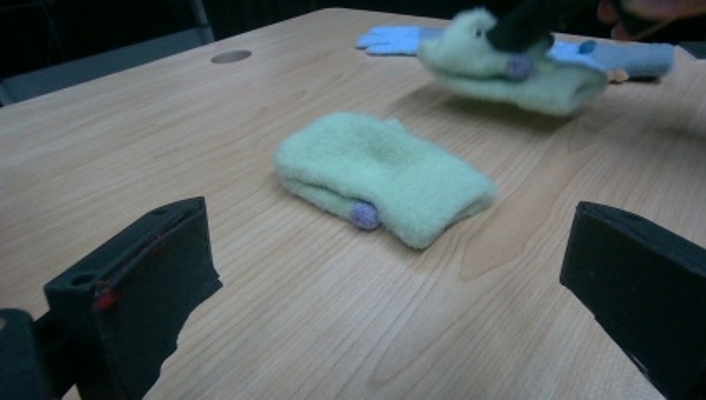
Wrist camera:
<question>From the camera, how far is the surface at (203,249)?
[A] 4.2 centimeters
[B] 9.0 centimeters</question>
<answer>B</answer>
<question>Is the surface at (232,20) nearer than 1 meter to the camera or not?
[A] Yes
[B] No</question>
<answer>B</answer>
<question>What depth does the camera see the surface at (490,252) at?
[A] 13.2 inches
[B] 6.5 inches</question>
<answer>B</answer>
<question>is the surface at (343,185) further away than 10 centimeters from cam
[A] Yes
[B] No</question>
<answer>A</answer>
